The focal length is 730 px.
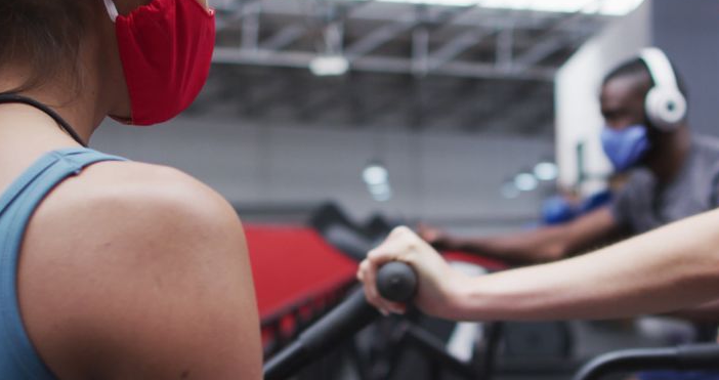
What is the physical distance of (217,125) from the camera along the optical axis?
717 inches

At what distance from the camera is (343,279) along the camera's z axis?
648 cm

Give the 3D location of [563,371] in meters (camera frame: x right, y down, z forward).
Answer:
(1.56, 1.39, 5.46)

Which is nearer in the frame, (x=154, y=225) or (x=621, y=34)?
(x=154, y=225)

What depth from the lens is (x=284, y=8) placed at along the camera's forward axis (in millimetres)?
12646

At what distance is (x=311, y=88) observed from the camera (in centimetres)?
1750

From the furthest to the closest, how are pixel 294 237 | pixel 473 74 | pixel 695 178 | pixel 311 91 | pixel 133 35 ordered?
1. pixel 311 91
2. pixel 473 74
3. pixel 294 237
4. pixel 695 178
5. pixel 133 35

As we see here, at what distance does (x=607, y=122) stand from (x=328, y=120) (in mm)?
17687

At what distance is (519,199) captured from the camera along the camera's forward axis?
18738 millimetres

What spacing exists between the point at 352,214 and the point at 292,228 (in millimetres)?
9234

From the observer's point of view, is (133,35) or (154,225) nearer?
(154,225)

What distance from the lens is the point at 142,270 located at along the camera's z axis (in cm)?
54

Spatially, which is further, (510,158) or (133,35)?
(510,158)

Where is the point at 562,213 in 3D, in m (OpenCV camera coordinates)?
(1.32, 0.15, 4.67)

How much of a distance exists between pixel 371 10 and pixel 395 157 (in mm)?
6451

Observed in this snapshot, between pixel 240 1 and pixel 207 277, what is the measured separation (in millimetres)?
11720

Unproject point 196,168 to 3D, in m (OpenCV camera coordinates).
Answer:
(-3.80, -0.50, 17.74)

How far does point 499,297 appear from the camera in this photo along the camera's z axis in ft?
2.86

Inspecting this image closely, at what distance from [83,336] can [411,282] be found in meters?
0.46

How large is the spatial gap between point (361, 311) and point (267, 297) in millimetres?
6578

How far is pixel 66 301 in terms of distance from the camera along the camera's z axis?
0.54m

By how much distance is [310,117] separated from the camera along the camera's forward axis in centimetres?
1928

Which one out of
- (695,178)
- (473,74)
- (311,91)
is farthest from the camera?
(311,91)
